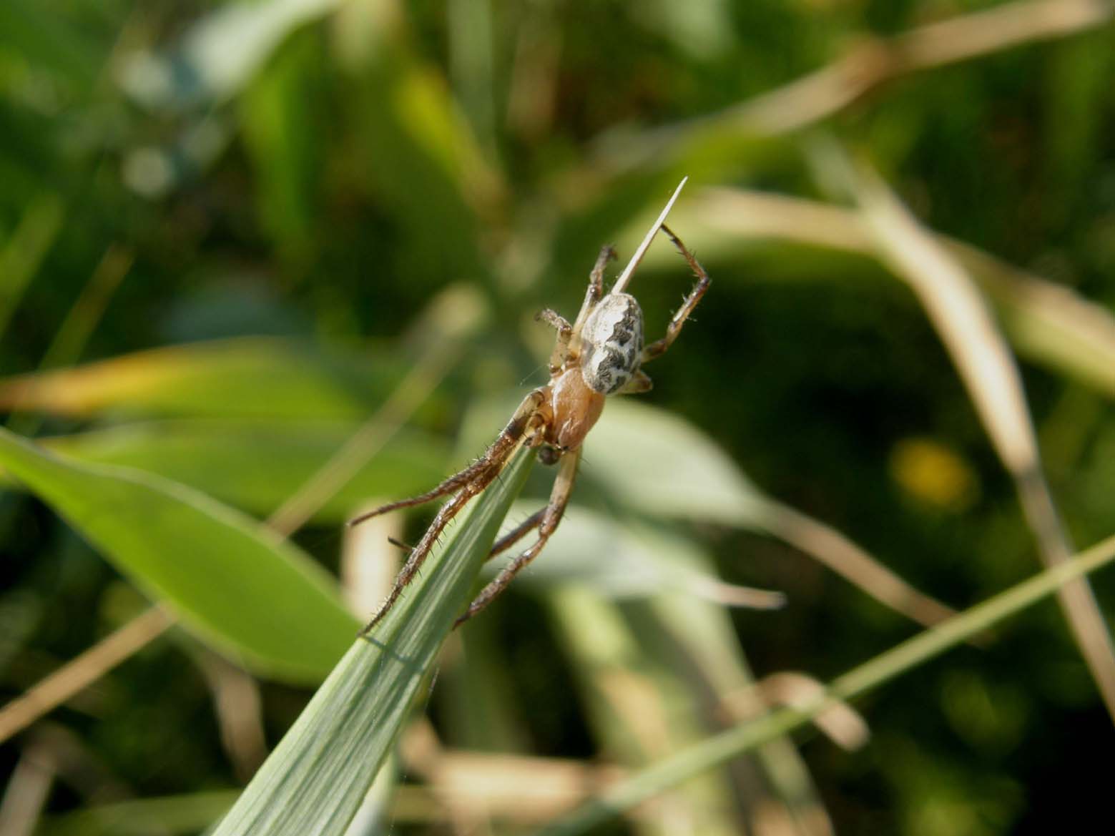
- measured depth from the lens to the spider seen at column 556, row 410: 2.6 inches.
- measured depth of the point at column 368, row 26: 3.6 inches.
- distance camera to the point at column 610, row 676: 3.1 inches.
